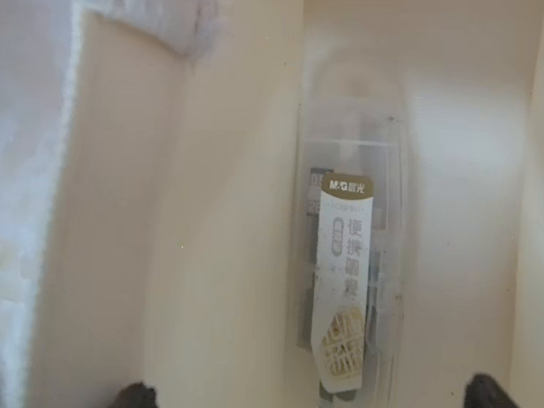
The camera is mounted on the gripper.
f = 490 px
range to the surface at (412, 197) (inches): 7.8
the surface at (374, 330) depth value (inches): 8.1
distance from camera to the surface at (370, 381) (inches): 8.2
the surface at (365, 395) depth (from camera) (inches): 8.2
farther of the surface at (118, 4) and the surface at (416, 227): surface at (416, 227)
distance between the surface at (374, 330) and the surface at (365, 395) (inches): 1.0
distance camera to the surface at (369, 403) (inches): 8.2
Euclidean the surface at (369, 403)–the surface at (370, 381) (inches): 0.3
